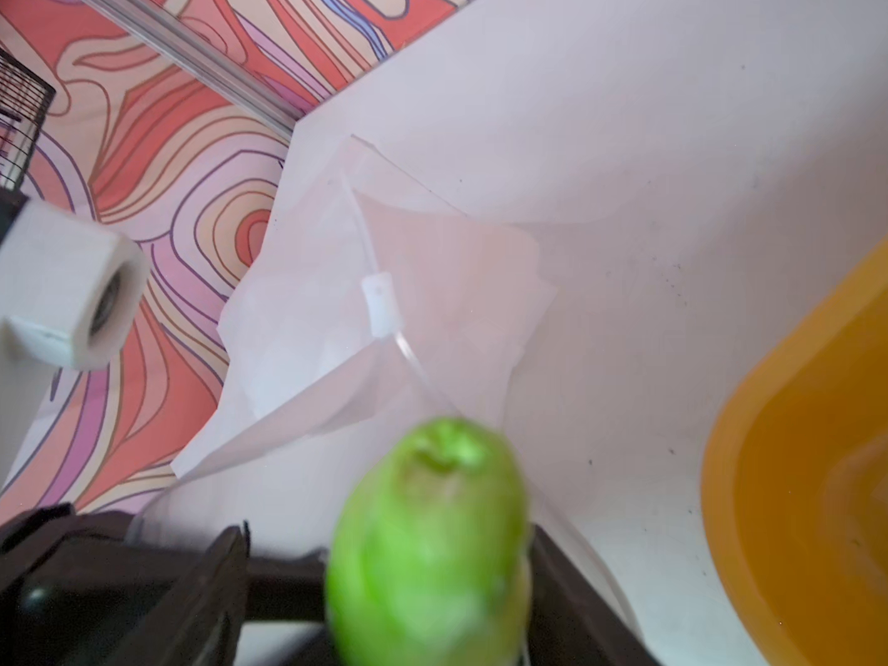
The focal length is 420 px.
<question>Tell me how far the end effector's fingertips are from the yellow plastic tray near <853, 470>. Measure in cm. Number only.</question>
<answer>17.0</answer>
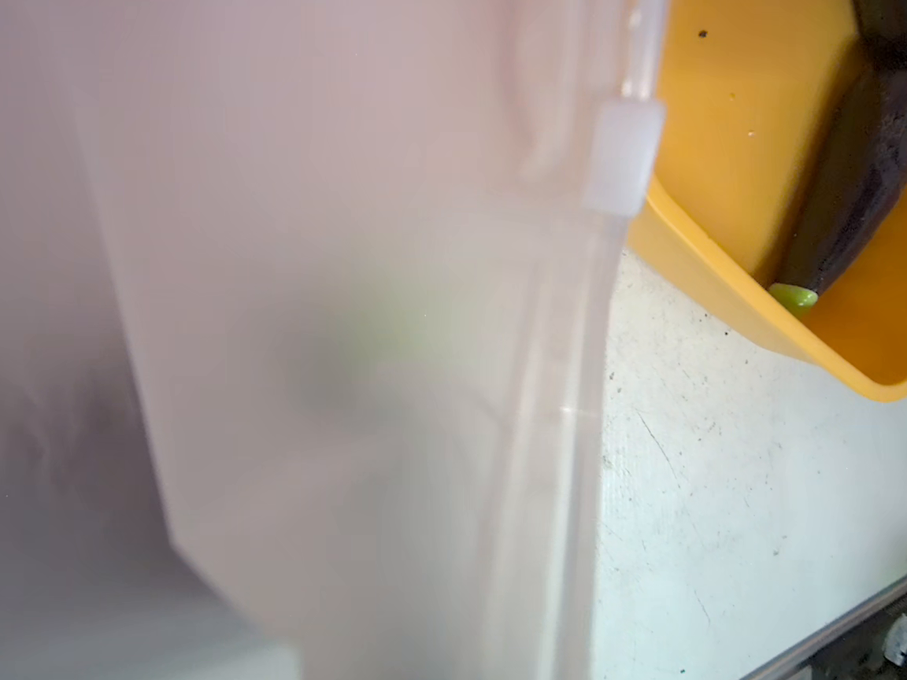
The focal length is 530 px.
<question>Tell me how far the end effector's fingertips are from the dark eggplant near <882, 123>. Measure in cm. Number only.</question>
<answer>33.8</answer>
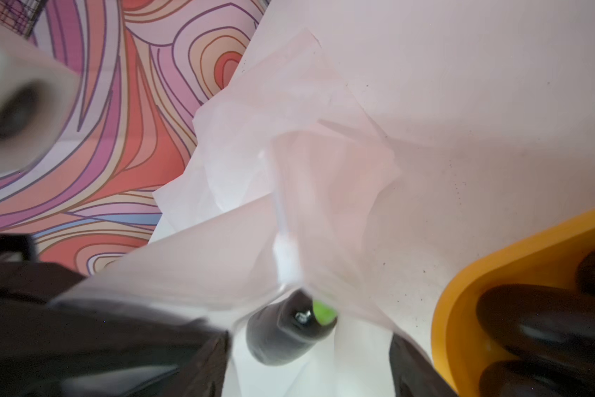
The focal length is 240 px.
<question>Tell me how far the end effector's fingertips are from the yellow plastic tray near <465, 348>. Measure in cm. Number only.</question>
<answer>13.2</answer>
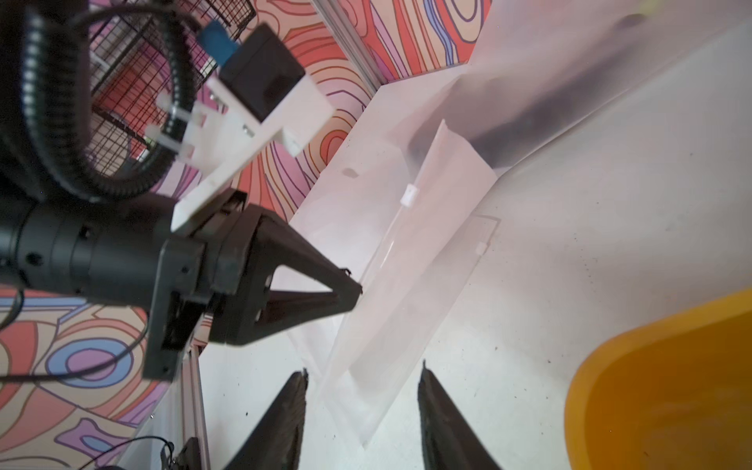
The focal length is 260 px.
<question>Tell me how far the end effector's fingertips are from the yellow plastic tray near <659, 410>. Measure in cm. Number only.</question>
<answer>18.1</answer>
